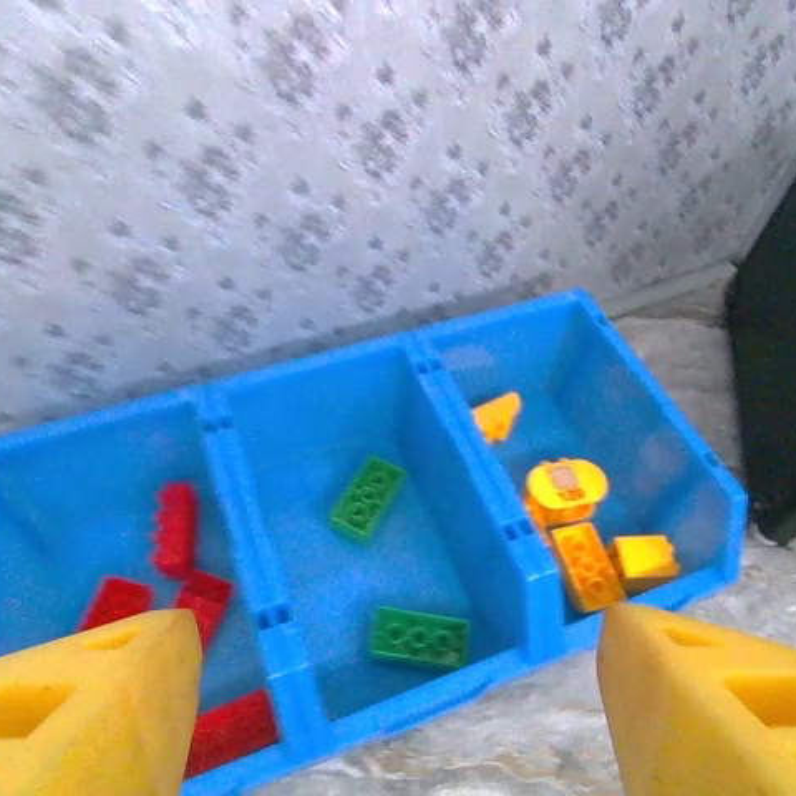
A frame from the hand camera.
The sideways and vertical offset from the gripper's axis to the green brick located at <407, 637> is 0.9 centimeters to the right and 26.5 centimeters down.
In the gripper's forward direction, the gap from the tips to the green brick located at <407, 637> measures 26.0 centimeters.
